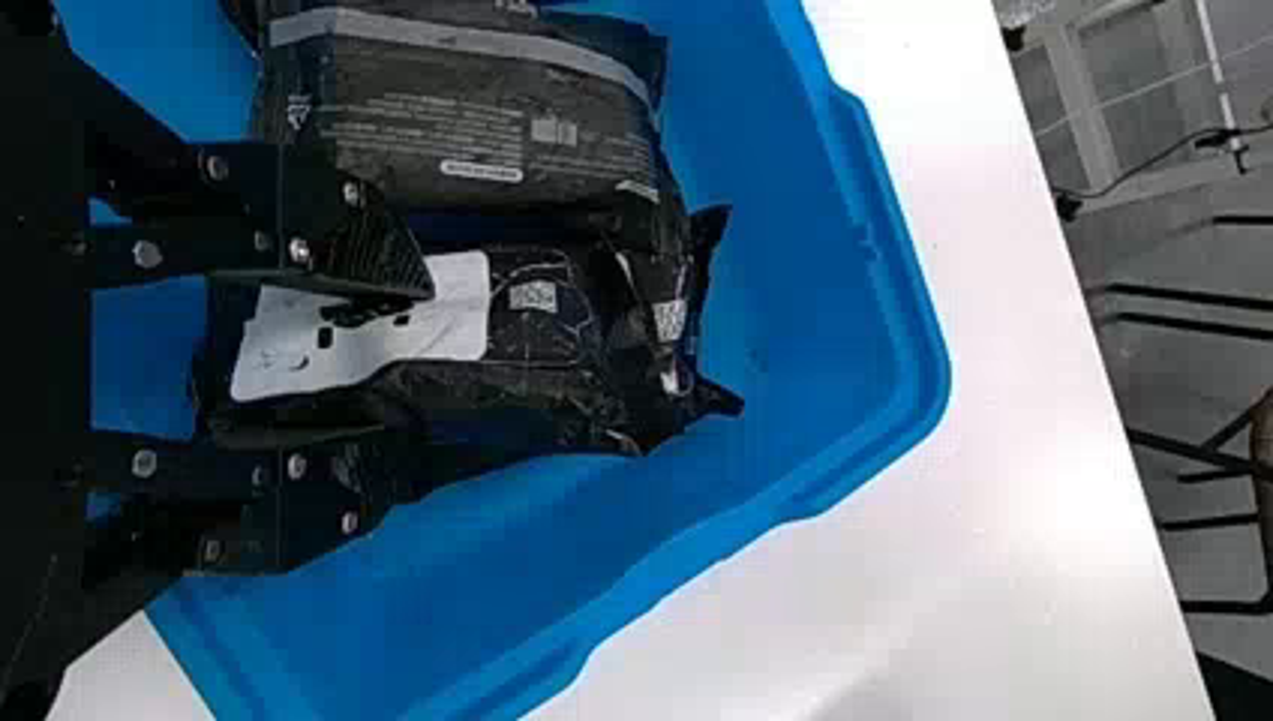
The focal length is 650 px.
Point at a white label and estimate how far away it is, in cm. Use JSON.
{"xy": [451, 322], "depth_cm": 17.5}
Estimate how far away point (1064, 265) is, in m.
0.371
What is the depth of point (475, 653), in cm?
18.4
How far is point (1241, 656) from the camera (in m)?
1.812
